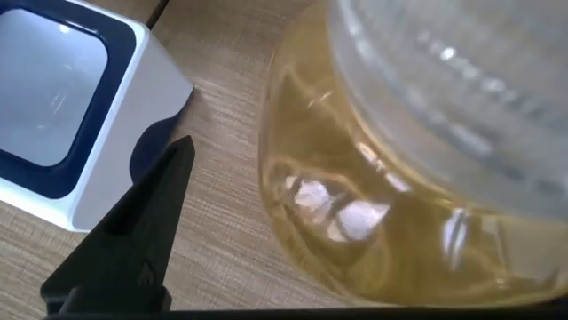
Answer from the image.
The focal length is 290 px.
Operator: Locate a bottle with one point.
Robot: column 382, row 204
